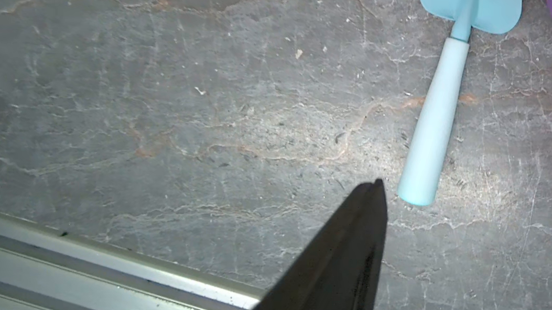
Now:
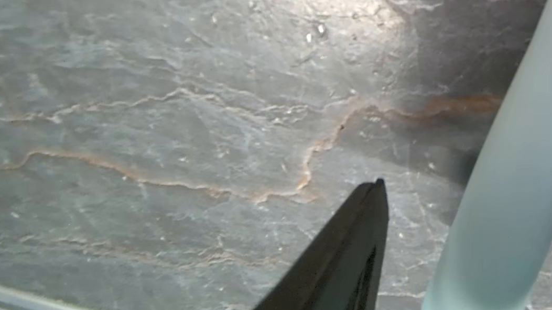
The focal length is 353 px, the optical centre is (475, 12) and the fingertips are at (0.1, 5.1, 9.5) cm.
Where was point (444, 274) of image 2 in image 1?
[405, 175]
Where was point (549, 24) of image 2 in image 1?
[441, 63]
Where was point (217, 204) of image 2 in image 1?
[297, 169]
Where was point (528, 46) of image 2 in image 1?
[435, 72]
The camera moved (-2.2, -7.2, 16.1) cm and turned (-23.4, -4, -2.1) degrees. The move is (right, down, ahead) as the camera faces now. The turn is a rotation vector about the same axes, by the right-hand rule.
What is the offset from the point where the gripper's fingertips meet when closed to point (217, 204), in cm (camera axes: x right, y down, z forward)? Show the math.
Same point in image 1: (297, 169)
Lens distortion: small
Corrected for the turn = (297, 169) rotated by (23.4, 4, 2.1) degrees = (338, 8)
Parallax in y = 8 - 204 = -196 px
Pixels from centre = 8 - 12 = -4 px
Depth = (focal length × move down - pixels from centre × move ahead) / parallax = (353 × (-7.2) - (-4) × 16.1) / (-196) = (-2541.6 - (-64.4)) / (-196) = -2477.2 / (-196) = 12.6 cm
Right of the camera ≈ -9.2 cm
Down from the camera ≈ 6.4 cm
Offset = (right, down, depth) - fingertips = (-9.2, 6.4, 12.6) - (0.1, 5.1, 9.5) = (-9.3, 1.3, 3.1) cm
Between the fingers? no
